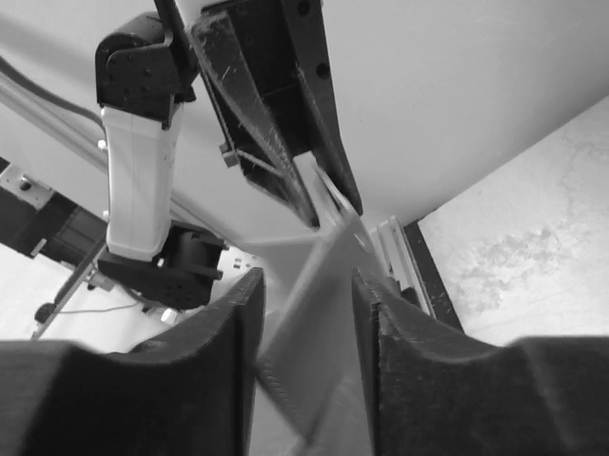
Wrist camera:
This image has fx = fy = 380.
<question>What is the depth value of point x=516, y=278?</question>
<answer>52.8 cm</answer>
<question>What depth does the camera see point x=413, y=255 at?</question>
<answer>70.6 cm</answer>
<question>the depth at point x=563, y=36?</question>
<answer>56.8 cm</answer>
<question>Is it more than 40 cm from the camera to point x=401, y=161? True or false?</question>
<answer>True</answer>
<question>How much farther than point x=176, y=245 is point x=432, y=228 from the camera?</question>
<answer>25.9 cm</answer>
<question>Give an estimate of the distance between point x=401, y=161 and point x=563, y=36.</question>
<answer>30.7 cm</answer>
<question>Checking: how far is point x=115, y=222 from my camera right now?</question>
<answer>38.4 cm</answer>
